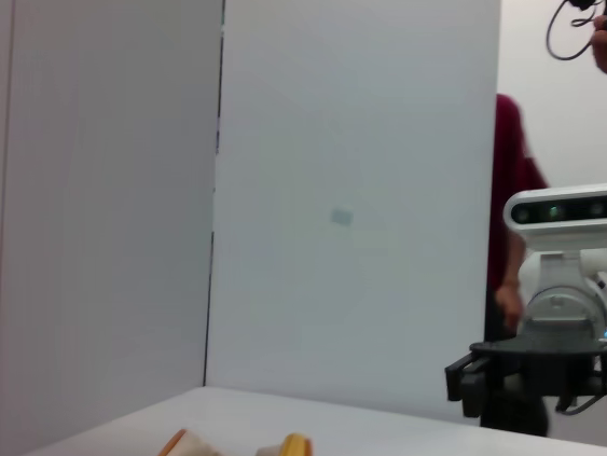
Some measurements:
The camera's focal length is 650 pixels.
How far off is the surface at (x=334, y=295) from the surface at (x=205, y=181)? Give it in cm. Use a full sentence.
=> The segment joining the surface at (x=205, y=181) and the surface at (x=334, y=295) has a length of 26.5 centimetres.
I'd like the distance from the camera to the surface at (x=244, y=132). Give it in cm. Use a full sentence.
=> The camera is separated from the surface at (x=244, y=132) by 102.3 centimetres.
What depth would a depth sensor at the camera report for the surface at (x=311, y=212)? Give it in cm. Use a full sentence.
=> From the look of it, the surface at (x=311, y=212) is 98.2 centimetres from the camera.
